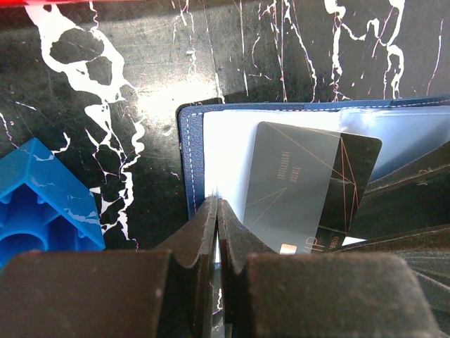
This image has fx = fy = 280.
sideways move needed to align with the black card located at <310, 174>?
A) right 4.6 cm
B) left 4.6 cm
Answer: A) right 4.6 cm
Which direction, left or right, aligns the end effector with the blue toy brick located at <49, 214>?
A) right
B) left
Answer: B) left
